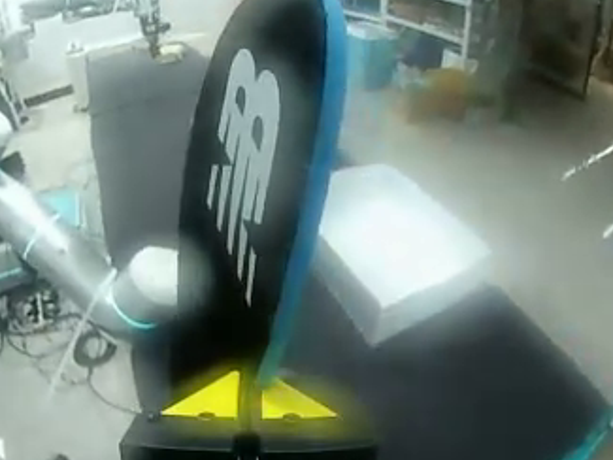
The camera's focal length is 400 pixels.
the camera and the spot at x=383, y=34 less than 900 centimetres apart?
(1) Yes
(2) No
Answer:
1
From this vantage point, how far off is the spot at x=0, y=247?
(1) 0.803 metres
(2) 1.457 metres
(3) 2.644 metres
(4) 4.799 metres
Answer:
2
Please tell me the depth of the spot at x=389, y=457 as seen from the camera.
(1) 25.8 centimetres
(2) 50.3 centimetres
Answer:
2
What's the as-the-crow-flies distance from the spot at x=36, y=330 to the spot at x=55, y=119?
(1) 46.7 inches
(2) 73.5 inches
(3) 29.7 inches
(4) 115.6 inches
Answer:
4
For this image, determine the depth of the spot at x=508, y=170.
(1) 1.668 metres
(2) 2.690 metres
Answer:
2
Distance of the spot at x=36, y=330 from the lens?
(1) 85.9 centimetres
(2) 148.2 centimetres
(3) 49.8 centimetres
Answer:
2
